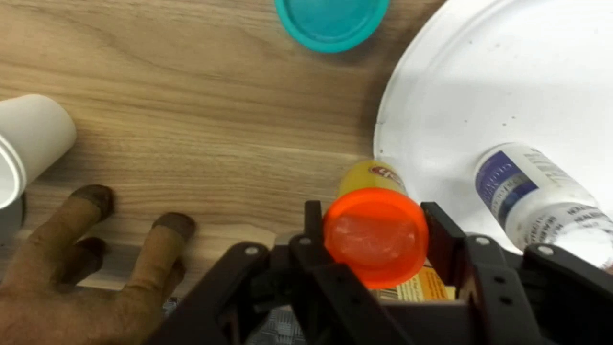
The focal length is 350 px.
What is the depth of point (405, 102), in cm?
21.1
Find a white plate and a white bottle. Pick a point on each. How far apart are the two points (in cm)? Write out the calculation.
White plate: pixel (501, 80), depth ≈ 21.5 cm
White bottle: pixel (543, 209), depth ≈ 18.0 cm
Difference in the image plane ≈ 7.5 cm
Depth difference = 21.5 − 18.0 = 3.5 cm
Total distance = √(difference in the image plane² + depth difference²) = √(7.5² + 3.5²) = 8.3 cm
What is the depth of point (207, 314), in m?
0.088
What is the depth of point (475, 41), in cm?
20.4
